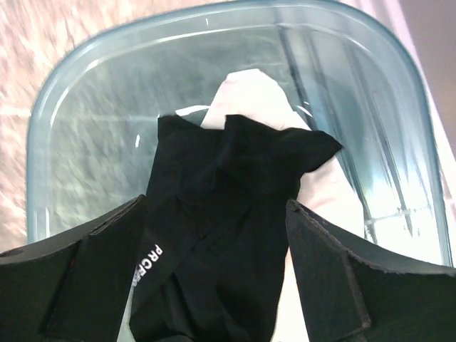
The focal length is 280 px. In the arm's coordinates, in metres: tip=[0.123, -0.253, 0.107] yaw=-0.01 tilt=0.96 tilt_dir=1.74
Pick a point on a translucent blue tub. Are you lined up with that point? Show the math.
Translucent blue tub: at (43, 122)
Where the gripper would land if it went straight down: (240, 201)
Error right in the image: about -0.126 m
Error up in the image: about 0.053 m
Image right, in the arm's axes = (cos(yaw), sin(yaw)) = (cos(-0.01), sin(-0.01)) = (1.000, -0.010)
Image up, in the arm's axes = (-sin(yaw), cos(yaw)) = (0.010, 1.000)
Move = error right * image right + error up * image up = -0.126 * (1.000, -0.010) + 0.053 * (0.010, 1.000) = (-0.125, 0.054) m
New position = tip + move = (0.123, -0.253) + (-0.125, 0.054) = (-0.002, -0.199) m
Distance to move = sqrt((-0.125)^2 + 0.054^2) = 0.136 m
Lined up (within 0.02 m)? 0.136 >= 0.02, so no
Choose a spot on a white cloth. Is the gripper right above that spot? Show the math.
White cloth: at (249, 93)
Where the gripper would land if it went straight down: (240, 201)
Error right in the image: about 0.004 m
Error up in the image: about 0.087 m
Image right, in the arm's axes = (cos(yaw), sin(yaw)) = (cos(-0.01), sin(-0.01)) = (1.000, -0.010)
Image up, in the arm's axes = (-sin(yaw), cos(yaw)) = (0.010, 1.000)
Move = error right * image right + error up * image up = 0.004 * (1.000, -0.010) + 0.087 * (0.010, 1.000) = (0.005, 0.087) m
New position = tip + move = (0.123, -0.253) + (0.005, 0.087) = (0.128, -0.166) m
Distance to move = sqrt(0.005^2 + 0.087^2) = 0.087 m
Lined up (within 0.02 m)? 0.087 >= 0.02, so no
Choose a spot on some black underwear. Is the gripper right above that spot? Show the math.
Black underwear: at (236, 178)
Where the gripper would land if it went straight down: (240, 201)
Error right in the image: about -0.003 m
Error up in the image: about 0.017 m
Image right, in the arm's axes = (cos(yaw), sin(yaw)) = (cos(-0.01), sin(-0.01)) = (1.000, -0.010)
Image up, in the arm's axes = (-sin(yaw), cos(yaw)) = (0.010, 1.000)
Move = error right * image right + error up * image up = -0.003 * (1.000, -0.010) + 0.017 * (0.010, 1.000) = (-0.003, 0.017) m
New position = tip + move = (0.123, -0.253) + (-0.003, 0.017) = (0.120, -0.236) m
Distance to move = sqrt((-0.003)^2 + 0.017^2) = 0.017 m
Lined up (within 0.02 m)? 0.017 < 0.02, so yes
